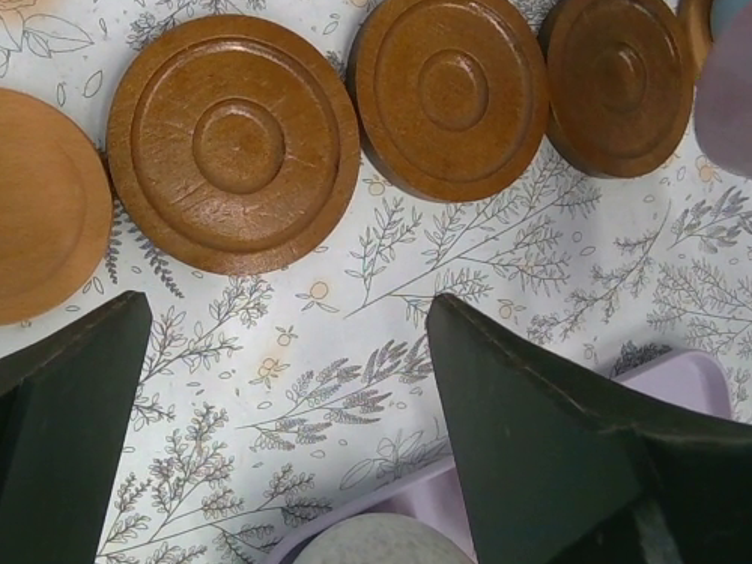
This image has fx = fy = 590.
(1) Find the true width of the brown coaster at pixel (235, 152).
1: 10.7 centimeters 2: 6.8 centimeters
Solution: 1
(2) camera to the brown coaster at pixel (235, 152) distance pls
1: 24.9 centimeters 2: 109.3 centimeters 3: 52.2 centimeters
Solution: 1
